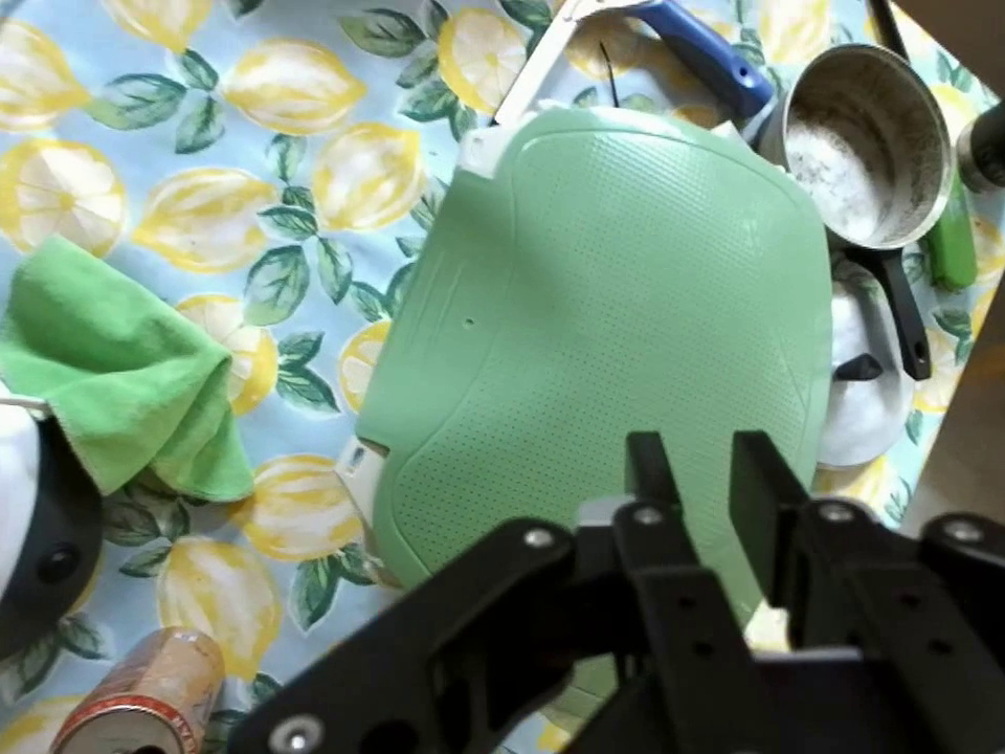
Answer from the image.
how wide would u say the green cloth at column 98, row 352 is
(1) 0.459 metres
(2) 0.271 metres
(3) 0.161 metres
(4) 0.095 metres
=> (4) 0.095 metres
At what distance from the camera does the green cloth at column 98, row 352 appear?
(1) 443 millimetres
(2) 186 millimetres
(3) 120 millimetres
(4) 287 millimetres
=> (1) 443 millimetres
